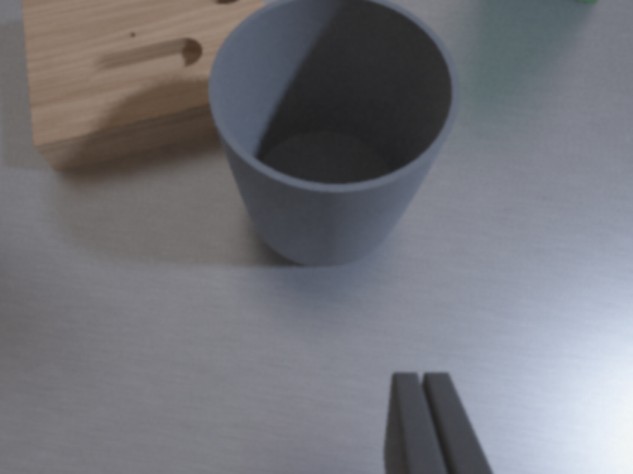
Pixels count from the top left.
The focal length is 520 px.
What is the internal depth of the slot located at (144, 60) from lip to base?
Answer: Around 1.5 cm
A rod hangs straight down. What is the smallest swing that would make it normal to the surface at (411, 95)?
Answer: Around 87 degrees
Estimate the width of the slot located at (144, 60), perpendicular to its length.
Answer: Around 2.6 cm
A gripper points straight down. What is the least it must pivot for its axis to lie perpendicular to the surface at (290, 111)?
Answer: Around 85 degrees
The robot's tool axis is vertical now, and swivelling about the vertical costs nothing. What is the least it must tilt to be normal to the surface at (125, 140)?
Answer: Around 90 degrees
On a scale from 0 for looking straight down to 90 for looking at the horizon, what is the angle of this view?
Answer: Around 23 degrees
